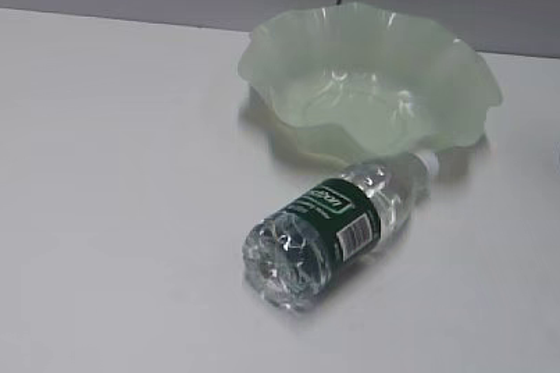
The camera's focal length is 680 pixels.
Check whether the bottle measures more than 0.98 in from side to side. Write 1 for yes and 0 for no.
1
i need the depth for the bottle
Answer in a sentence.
The range from the camera to the bottle is 17.1 in.
